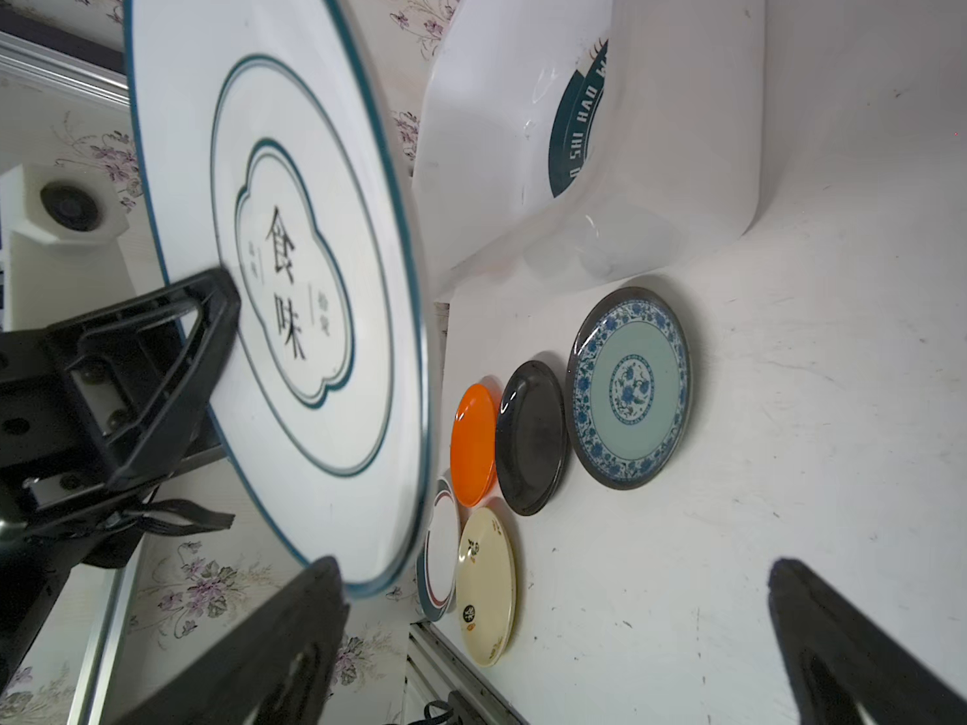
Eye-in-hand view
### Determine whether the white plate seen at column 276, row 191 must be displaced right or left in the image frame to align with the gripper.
right

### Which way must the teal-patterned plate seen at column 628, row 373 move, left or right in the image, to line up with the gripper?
left

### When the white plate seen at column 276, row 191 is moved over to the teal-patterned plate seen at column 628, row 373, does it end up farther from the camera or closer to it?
farther

